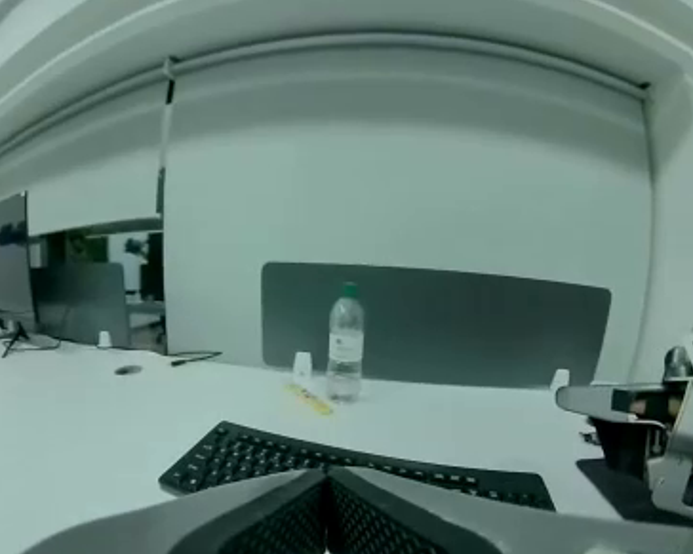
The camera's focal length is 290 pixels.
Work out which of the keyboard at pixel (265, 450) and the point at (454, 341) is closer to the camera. keyboard at pixel (265, 450)
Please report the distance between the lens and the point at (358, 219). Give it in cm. 87.5
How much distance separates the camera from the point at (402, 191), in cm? 85.8
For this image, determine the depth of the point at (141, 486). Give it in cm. 23.7
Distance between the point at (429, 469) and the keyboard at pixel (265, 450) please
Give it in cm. 21.1
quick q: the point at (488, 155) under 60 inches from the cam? Yes.
